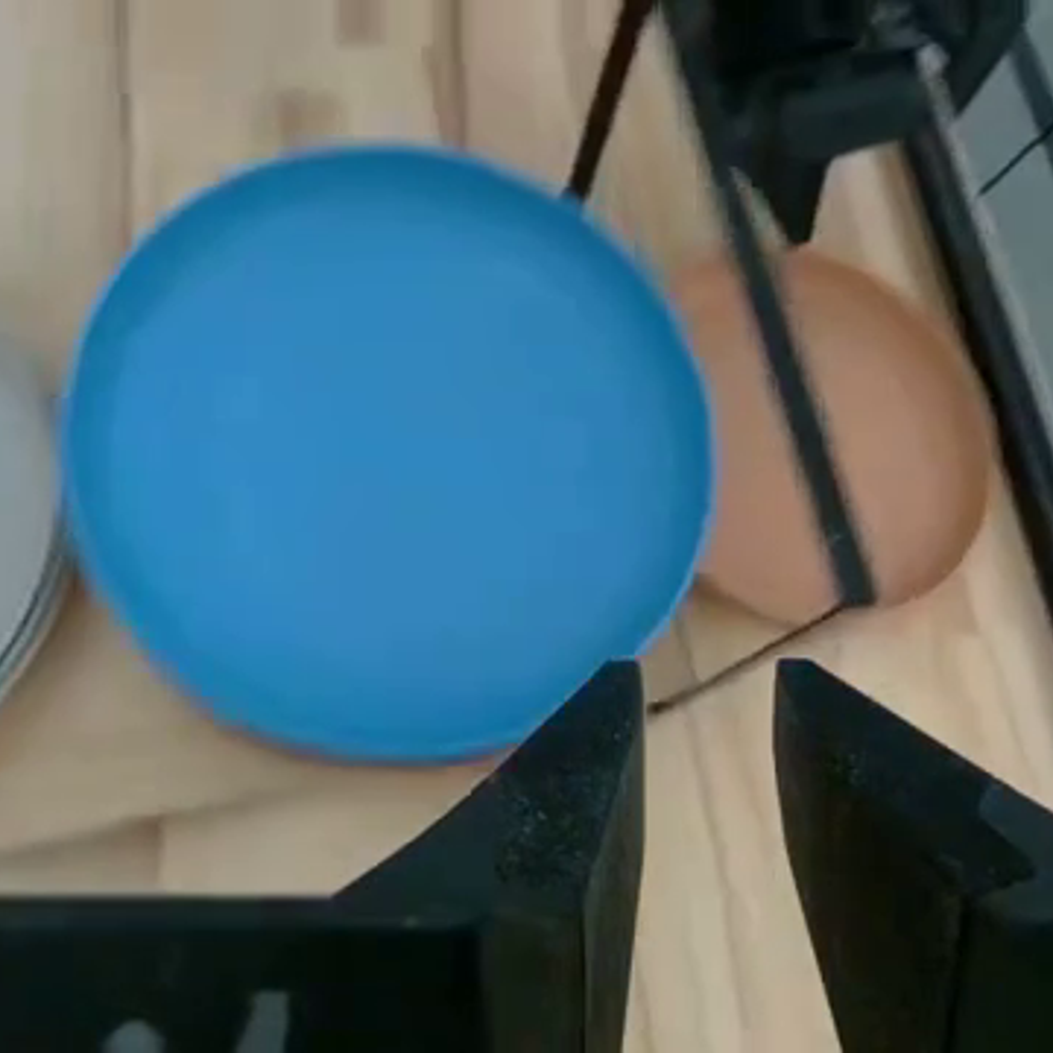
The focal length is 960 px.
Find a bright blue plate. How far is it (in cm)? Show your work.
Location: (387, 454)
Opposite edges: (62, 454), (709, 454)
Apparent size = 709 - 62 = 647 px
Real size ≈ 19.7 cm
Depth = focal length * real size / apparent size = 960 * 19.7 / 647 = 29.2 cm
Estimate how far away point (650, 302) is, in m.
0.33
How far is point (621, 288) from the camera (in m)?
0.33
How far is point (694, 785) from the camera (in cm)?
38.3
